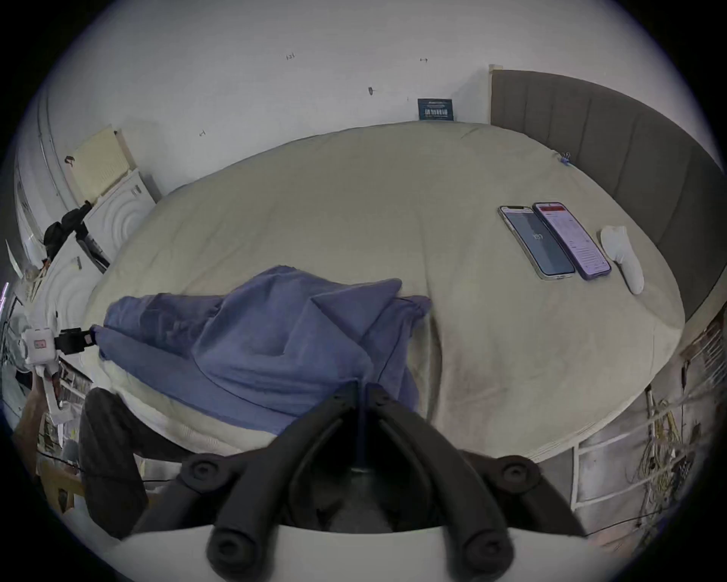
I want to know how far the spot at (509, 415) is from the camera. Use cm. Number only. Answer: 13.3
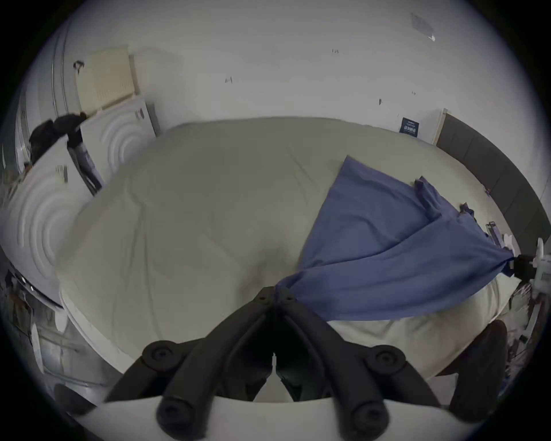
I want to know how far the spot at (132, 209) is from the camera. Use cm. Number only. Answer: 31.7
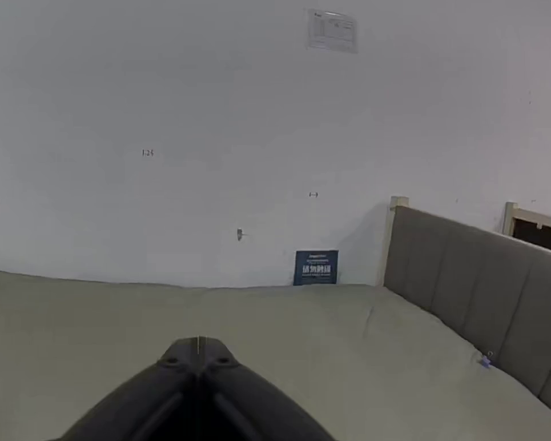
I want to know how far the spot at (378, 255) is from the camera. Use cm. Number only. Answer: 134.8
